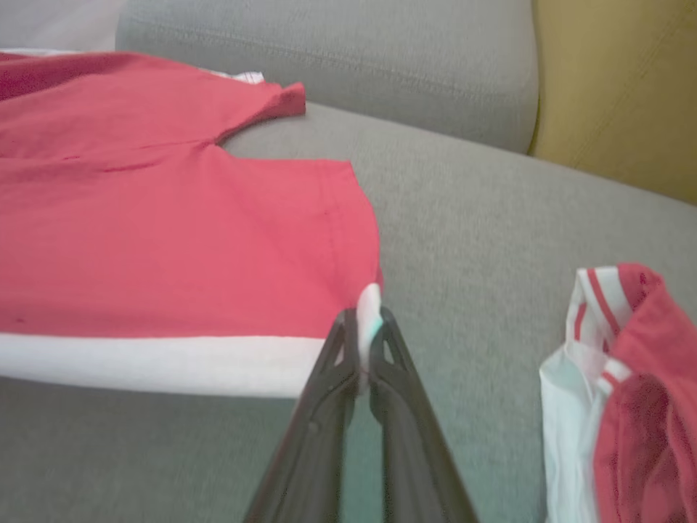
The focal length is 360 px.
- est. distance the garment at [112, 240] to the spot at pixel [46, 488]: 4.3 in.
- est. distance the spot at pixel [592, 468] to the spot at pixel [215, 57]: 20.4 in.
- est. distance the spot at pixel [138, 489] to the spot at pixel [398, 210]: 7.6 in.
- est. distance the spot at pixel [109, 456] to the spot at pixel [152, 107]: 8.8 in.
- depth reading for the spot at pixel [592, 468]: 5.2 in.
